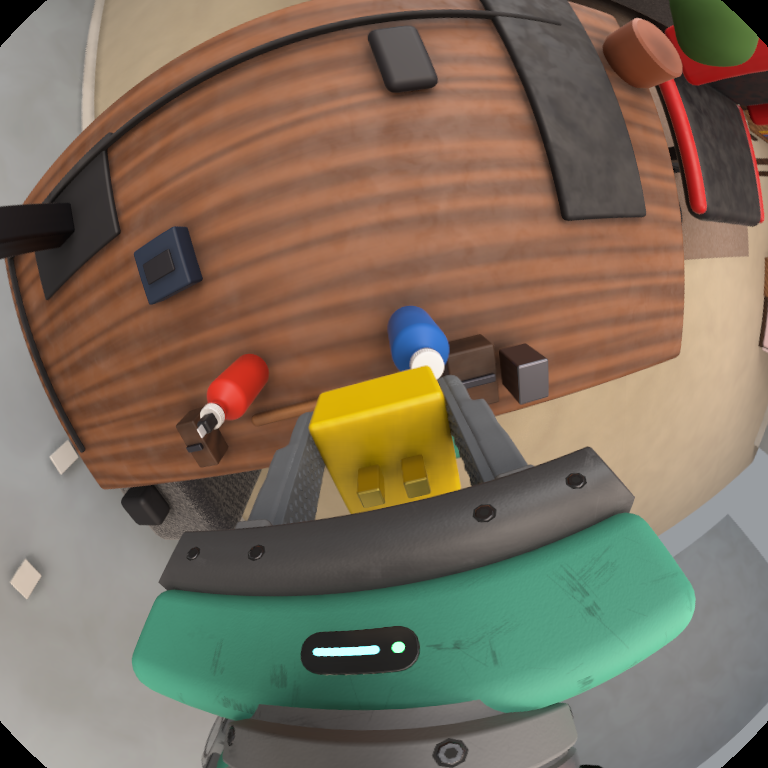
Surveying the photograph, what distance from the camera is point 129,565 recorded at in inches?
28.12

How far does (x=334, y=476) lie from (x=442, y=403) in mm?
61

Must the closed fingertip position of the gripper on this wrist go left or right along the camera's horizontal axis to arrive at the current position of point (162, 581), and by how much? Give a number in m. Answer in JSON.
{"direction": "left", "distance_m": 0.054}

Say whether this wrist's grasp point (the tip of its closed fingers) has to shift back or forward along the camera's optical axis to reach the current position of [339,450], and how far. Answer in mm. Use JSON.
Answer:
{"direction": "back", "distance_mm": 19}

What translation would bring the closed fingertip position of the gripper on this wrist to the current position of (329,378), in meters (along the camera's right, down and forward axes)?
(-0.071, -0.021, 0.253)

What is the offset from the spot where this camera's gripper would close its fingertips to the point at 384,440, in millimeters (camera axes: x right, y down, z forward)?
(2, 11, -21)

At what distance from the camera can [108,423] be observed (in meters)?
0.429

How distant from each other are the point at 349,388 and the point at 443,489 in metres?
0.069

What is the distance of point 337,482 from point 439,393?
2.53 inches

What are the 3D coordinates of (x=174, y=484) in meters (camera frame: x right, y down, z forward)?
(-0.524, 0.251, 0.618)

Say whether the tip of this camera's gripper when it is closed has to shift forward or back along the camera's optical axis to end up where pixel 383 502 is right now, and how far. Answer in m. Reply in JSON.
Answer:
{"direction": "back", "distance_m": 0.028}

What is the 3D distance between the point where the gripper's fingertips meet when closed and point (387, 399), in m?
0.023

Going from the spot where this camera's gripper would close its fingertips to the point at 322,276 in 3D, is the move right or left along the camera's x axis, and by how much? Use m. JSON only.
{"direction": "left", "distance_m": 0.072}

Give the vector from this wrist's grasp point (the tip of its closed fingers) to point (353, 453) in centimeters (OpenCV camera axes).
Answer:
(-1.2, 1.7, -1.8)

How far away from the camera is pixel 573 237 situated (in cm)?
32.9

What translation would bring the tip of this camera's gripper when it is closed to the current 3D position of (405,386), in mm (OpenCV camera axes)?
(11, -13, -15)

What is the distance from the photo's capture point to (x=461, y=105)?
0.259 m

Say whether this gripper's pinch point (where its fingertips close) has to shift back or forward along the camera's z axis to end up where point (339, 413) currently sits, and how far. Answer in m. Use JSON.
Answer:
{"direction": "back", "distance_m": 0.021}

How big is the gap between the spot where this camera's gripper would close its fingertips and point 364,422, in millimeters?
26

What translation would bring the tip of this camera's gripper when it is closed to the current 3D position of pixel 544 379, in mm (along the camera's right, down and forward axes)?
(183, -19, 163)
